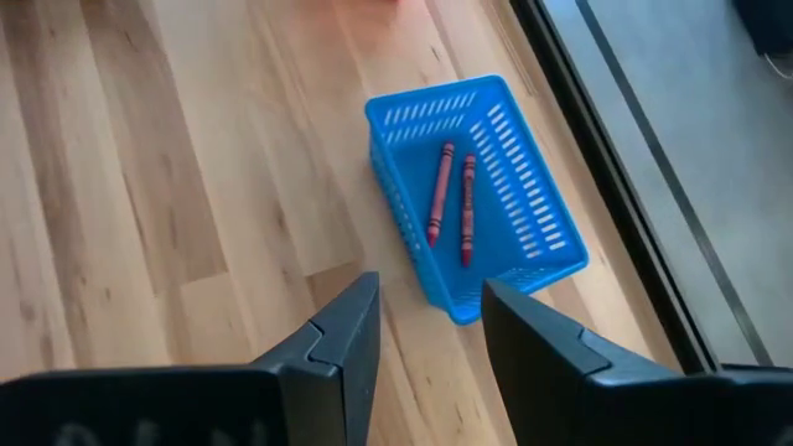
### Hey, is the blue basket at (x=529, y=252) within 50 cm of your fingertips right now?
Yes.

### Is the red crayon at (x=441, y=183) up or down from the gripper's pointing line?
Down.

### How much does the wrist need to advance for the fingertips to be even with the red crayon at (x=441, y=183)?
Roughly 20.5 cm.

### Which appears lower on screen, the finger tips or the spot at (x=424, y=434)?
The spot at (x=424, y=434).

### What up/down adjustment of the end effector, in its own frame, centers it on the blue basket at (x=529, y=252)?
Down 7.5 cm.

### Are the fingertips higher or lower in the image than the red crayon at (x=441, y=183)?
Lower.

